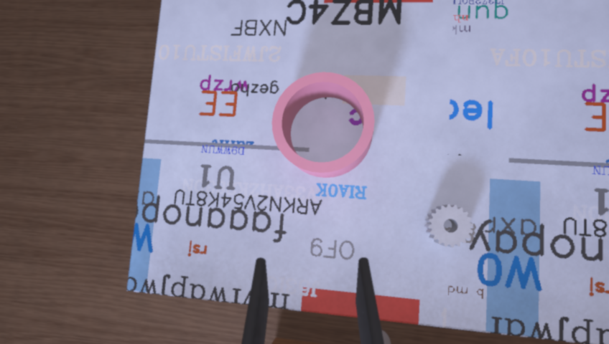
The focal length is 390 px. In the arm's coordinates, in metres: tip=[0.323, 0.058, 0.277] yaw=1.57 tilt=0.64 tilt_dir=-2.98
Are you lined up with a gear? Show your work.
Gear: pixel (457, 225)
Going straight down, the gripper lands at: (343, 238)
Gap right in the picture ≈ 0.105 m
Gap up in the picture ≈ 0.012 m
Picture right, in the arm's axes = (cos(yaw), sin(yaw)) = (cos(1.57), sin(1.57)) = (0.001, 1.000)
Picture up, in the arm's axes = (-sin(yaw), cos(yaw)) = (-1.000, 0.001)
Move = gap right × picture right + gap up × picture up = 0.105 × (0.001, 1.000) + 0.012 × (-1.000, 0.001) = (-0.012, 0.105) m
Target = tip + move = (0.323, 0.058) + (-0.012, 0.105) = (0.311, 0.163) m
Length of the move = √((-0.012)² + 0.105²) = 0.106 m
Lined up (within 0.02 m)? 0.106 ≥ 0.02, so no
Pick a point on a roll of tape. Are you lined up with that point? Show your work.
Roll of tape: pixel (309, 94)
Going straight down, the gripper lands at: (343, 238)
Gap right in the picture ≈ -0.030 m
Gap up in the picture ≈ 0.143 m
Picture right, in the arm's axes = (cos(yaw), sin(yaw)) = (cos(1.57), sin(1.57)) = (0.001, 1.000)
Picture up, in the arm's axes = (-sin(yaw), cos(yaw)) = (-1.000, 0.001)
Move = gap right × picture right + gap up × picture up = -0.030 × (0.001, 1.000) + 0.143 × (-1.000, 0.001) = (-0.143, -0.030) m
Target = tip + move = (0.323, 0.058) + (-0.143, -0.030) = (0.180, 0.028) m
Length of the move = √((-0.143)² + (-0.030)²) = 0.146 m
Lined up (within 0.02 m)? 0.146 ≥ 0.02, so no
